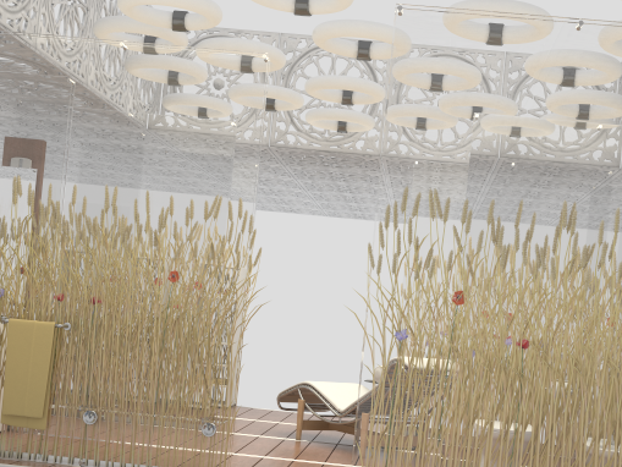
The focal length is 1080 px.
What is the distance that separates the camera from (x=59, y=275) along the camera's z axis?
6.70 meters

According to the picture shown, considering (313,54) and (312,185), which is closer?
(313,54)

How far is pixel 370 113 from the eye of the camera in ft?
38.5

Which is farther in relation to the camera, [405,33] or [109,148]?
[109,148]

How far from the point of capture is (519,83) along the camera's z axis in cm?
526

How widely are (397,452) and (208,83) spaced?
106 inches

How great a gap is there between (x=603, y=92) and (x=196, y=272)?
2.68 meters

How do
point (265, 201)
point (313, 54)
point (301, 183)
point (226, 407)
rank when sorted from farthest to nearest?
point (265, 201) > point (301, 183) > point (313, 54) > point (226, 407)

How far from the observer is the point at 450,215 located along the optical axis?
17.2 feet

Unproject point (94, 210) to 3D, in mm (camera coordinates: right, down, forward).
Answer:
(-1313, -132, 6711)

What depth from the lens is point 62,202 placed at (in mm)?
6737

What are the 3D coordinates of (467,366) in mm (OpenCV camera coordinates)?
(756, 640, 5176)

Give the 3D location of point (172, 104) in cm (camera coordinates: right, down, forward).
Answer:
(-83, -78, 672)

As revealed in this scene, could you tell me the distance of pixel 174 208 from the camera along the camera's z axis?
6.66 meters

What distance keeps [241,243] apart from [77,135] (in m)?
1.21

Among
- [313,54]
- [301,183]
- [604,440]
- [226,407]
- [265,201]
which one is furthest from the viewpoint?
[265,201]

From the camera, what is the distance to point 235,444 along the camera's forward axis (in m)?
8.35

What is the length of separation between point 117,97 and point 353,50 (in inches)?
83.0

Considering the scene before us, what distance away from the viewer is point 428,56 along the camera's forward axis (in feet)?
17.5

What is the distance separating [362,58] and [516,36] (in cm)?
297

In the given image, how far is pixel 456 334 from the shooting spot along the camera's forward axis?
17.0 ft

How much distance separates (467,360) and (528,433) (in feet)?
1.51
